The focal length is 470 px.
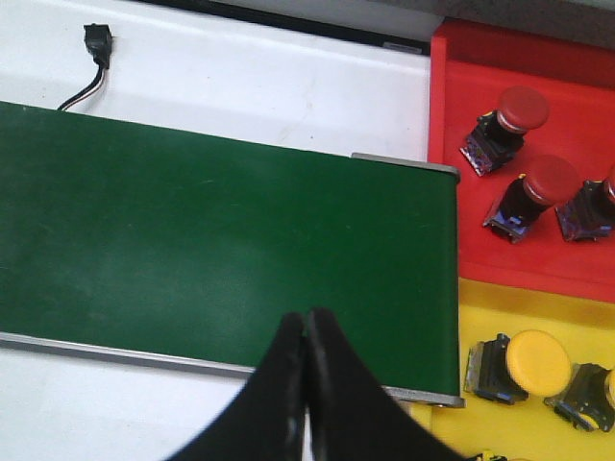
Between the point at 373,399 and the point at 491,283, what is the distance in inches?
11.78

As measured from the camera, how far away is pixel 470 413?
13.22 inches

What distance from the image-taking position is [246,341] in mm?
275

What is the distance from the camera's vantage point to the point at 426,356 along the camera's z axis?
283mm

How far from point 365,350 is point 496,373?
0.315 ft

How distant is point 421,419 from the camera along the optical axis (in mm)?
305

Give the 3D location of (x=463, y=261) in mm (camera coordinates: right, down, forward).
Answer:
(118, 31, 352)

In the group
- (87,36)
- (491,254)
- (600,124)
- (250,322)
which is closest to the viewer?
(250,322)

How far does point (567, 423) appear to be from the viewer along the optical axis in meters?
0.339

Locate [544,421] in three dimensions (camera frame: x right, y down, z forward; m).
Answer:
(0.170, 0.143, 0.338)

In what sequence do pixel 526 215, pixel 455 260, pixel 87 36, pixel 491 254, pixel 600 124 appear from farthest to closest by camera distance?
1. pixel 600 124
2. pixel 87 36
3. pixel 491 254
4. pixel 526 215
5. pixel 455 260

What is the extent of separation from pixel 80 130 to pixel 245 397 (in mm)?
293

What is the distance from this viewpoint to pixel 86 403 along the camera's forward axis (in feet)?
1.035

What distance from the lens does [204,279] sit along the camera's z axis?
287 millimetres

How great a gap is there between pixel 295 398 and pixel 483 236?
349 millimetres

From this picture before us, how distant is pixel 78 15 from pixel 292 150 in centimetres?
27.5

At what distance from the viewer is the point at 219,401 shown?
324 mm

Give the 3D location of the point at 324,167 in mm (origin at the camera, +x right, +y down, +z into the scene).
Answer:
(14, -36, 327)

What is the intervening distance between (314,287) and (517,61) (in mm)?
321

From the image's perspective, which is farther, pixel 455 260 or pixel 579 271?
pixel 579 271

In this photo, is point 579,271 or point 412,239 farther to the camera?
point 579,271

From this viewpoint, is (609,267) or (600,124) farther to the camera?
(600,124)

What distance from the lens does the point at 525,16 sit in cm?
40.4
